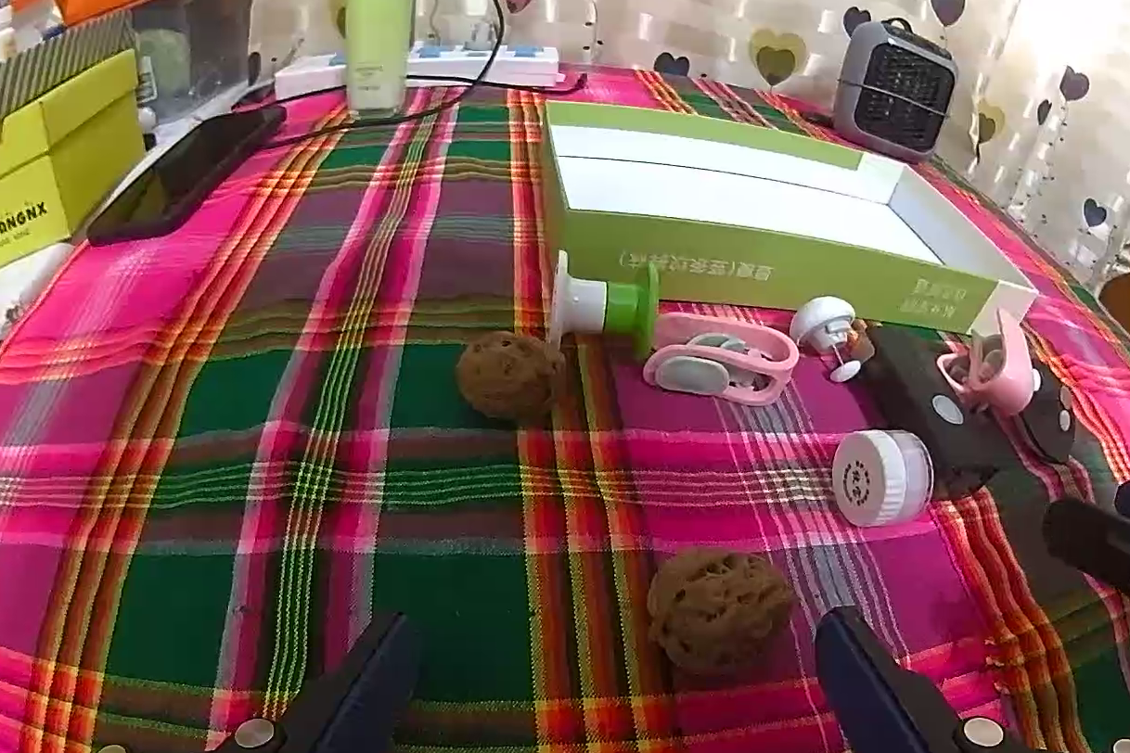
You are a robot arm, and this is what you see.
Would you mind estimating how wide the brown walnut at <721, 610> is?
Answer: 29 mm.
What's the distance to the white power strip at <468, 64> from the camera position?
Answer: 378 mm.
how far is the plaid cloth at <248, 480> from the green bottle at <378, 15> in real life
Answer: 333 mm.
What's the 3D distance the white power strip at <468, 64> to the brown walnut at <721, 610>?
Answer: 471 mm.
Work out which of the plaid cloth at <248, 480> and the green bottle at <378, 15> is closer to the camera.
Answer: The plaid cloth.
